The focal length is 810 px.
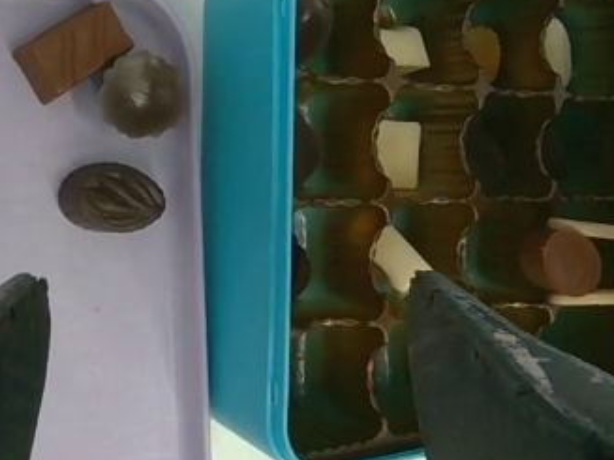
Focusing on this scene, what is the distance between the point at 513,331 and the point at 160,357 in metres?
0.204

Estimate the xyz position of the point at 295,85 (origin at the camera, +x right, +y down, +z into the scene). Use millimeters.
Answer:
(-4, -50, 276)

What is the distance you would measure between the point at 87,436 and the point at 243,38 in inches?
5.89

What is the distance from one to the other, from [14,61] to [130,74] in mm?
39

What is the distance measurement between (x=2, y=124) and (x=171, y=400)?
0.387 ft

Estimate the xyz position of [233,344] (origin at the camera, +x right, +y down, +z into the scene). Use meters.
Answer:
(-0.026, 0.040, 0.286)

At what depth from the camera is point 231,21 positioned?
0.918 feet

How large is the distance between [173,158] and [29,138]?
53mm

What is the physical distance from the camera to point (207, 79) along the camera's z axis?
0.969 ft

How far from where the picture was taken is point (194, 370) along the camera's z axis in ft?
0.991

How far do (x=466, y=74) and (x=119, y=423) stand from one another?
0.186 meters

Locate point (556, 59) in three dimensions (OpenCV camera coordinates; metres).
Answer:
(0.103, -0.072, 0.345)

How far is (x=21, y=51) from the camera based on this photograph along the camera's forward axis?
0.253 m

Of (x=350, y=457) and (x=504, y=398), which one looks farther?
(x=350, y=457)

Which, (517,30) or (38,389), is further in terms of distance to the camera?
(517,30)

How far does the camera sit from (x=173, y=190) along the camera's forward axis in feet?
0.964

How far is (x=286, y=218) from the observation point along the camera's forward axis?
10.23 inches

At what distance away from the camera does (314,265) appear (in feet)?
0.983

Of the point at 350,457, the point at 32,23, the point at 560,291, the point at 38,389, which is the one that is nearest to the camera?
the point at 38,389

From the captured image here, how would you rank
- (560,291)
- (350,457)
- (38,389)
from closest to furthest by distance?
(38,389), (350,457), (560,291)

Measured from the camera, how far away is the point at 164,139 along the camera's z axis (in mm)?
290

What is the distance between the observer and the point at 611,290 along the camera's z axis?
33.1 cm

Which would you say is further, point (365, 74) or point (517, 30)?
point (517, 30)
